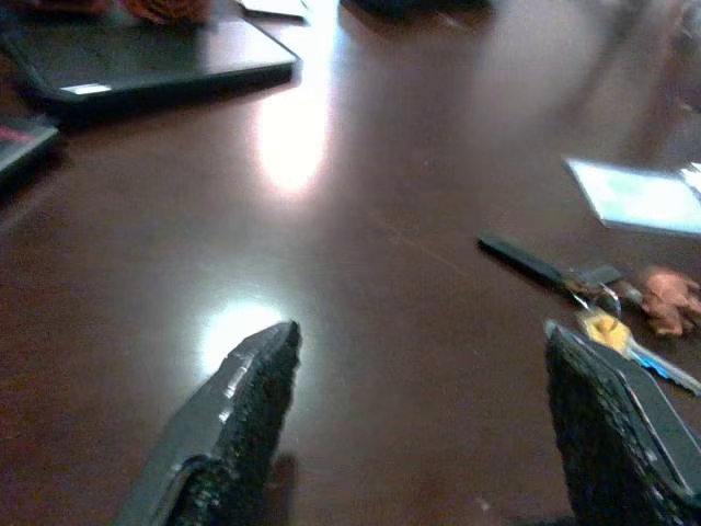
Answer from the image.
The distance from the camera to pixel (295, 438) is 13 centimeters.
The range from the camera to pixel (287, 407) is 10 centimeters.
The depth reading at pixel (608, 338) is 17 centimeters.
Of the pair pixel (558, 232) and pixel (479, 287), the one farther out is pixel (558, 232).
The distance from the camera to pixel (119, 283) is 15 centimeters.
